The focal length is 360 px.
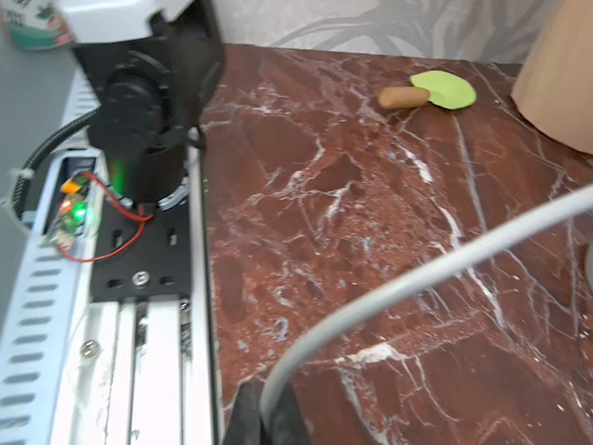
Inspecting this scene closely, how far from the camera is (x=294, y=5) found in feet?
1.746

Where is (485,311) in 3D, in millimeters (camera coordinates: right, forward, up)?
(153, 324, -66)

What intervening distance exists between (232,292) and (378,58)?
41.3 centimetres

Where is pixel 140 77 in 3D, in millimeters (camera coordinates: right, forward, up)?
(-83, 181, 72)

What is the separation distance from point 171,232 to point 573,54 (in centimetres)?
47.5

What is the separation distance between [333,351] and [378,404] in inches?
1.63

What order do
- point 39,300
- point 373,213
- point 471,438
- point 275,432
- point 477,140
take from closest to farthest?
point 275,432
point 39,300
point 471,438
point 373,213
point 477,140

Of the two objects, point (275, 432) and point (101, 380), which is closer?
point (275, 432)

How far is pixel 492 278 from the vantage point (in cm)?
34.6

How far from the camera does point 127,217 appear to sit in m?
0.275

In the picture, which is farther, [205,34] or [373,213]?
[373,213]

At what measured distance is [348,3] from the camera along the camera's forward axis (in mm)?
551

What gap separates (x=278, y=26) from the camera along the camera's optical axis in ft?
1.809

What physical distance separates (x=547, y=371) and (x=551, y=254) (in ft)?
0.390

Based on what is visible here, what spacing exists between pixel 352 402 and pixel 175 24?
241 mm

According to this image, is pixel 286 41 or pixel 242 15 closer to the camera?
pixel 242 15

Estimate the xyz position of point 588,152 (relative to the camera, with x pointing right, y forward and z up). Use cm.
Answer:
(36.1, 49.1, 8.5)

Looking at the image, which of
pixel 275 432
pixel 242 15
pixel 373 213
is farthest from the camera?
pixel 242 15

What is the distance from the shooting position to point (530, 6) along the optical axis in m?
0.629

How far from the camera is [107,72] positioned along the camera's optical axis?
183 mm

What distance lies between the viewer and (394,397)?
265 mm

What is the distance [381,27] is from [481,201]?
345 mm

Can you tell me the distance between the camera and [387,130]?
1.435ft
